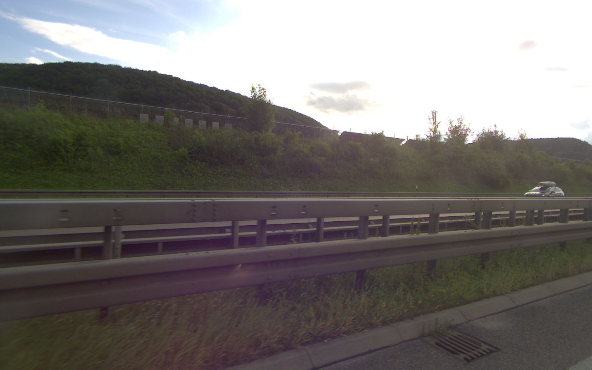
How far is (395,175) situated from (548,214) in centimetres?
2782

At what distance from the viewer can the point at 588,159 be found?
75510 mm

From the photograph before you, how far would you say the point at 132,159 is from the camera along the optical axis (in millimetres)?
24229

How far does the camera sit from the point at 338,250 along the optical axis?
3390mm

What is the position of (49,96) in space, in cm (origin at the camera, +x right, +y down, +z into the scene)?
(-1996, -694, 2758)

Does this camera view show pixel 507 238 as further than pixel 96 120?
No

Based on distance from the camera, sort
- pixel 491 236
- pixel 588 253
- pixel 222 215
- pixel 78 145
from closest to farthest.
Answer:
pixel 222 215, pixel 491 236, pixel 588 253, pixel 78 145

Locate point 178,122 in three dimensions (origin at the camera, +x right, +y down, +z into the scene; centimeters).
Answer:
(-994, -509, 2835)

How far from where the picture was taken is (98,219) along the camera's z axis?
255cm

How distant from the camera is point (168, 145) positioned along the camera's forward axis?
26412mm

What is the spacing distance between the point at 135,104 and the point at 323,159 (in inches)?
705

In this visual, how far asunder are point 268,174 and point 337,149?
30.2 ft

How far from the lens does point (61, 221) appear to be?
245 centimetres

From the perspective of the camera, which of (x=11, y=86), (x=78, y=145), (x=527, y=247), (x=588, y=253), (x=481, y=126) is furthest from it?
(x=481, y=126)

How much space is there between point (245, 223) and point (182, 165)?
23.4m

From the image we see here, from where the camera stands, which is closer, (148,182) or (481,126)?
(148,182)

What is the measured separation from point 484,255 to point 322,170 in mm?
26510

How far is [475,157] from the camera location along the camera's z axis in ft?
140

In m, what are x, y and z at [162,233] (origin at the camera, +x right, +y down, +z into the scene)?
(-1.71, 0.60, 4.33)

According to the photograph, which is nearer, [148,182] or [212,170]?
[148,182]

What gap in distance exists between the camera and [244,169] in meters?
28.0

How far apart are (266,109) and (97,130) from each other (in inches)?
570

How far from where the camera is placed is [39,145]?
2193 centimetres
